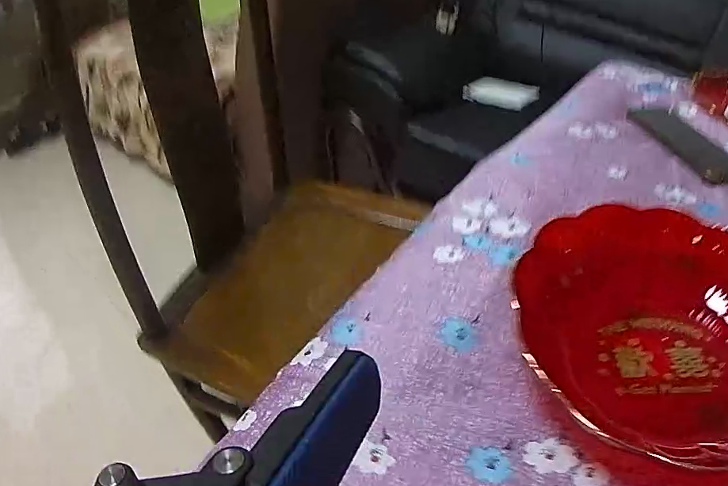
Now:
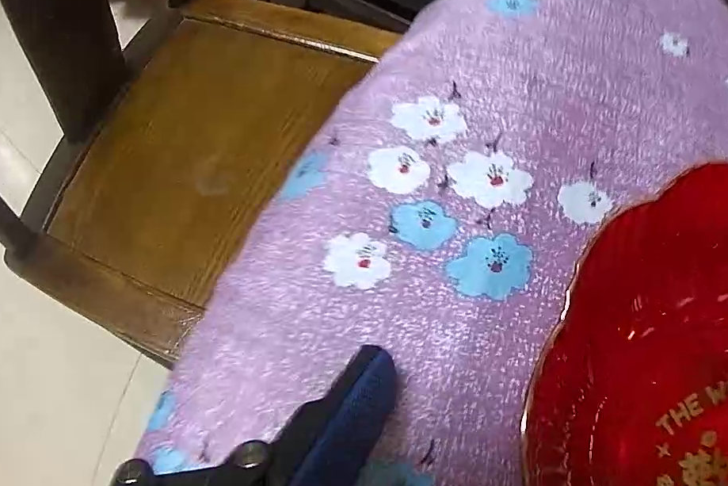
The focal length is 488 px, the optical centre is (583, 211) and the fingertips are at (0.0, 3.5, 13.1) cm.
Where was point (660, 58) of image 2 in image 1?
[605, 180]
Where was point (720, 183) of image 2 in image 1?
[610, 215]
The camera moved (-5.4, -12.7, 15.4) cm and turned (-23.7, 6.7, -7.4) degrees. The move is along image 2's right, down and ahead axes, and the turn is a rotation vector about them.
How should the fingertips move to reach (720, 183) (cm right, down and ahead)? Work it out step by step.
Match in image 1: (610, 215)
Lens distortion: small
Without the rotation = (610, 215) rotated by (23.7, -6.7, 7.4) degrees = (565, 2)
Shift in y = 2 − 183 = -181 px
Pixels from centre = 2 − 211 = -209 px
Depth = (focal length × move down − pixels from centre × move ahead) / shift = (488 × (-12.7) − (-209) × 15.4) / (-181) = (-6197.6 − (-3218.6)) / (-181) = -2979 / (-181) = 16.5 cm
Right of the camera ≈ 4.8 cm
Down from the camera ≈ -1.0 cm
From the fingertips = (right, down, depth) − fingertips = (4.8, -1.0, 16.5) − (0.0, 3.5, 13.1) = (4.8, -4.5, 3.4) cm
Would the fingertips close on that exact spot? no
